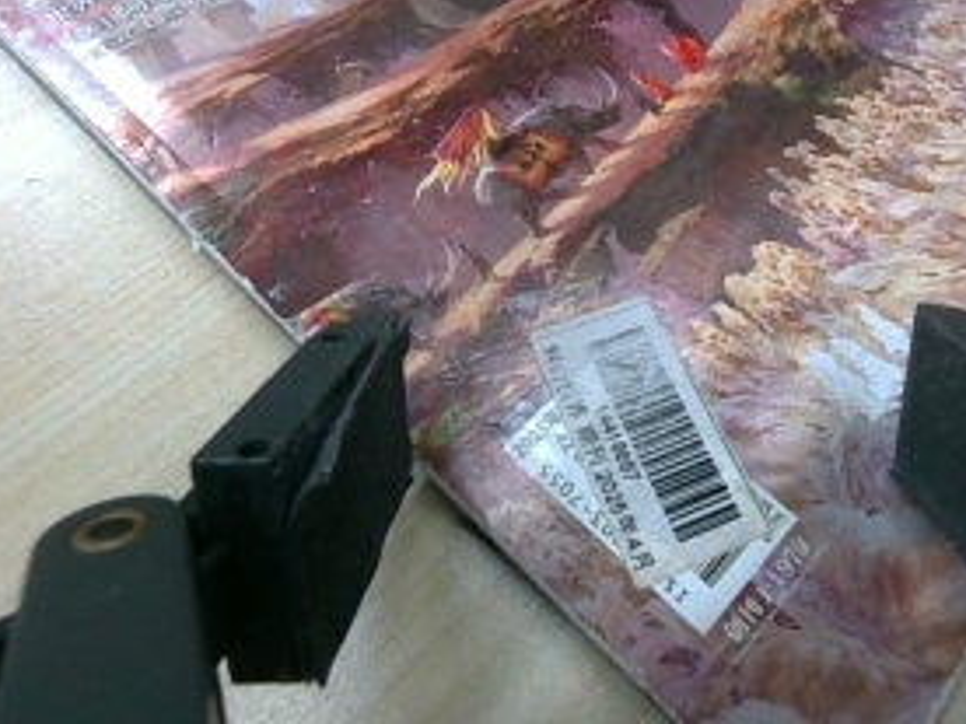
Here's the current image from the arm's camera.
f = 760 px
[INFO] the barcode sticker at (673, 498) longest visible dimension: 3.9 cm
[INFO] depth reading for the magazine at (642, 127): 13.7 cm
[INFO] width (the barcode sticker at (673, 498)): 1.9 cm
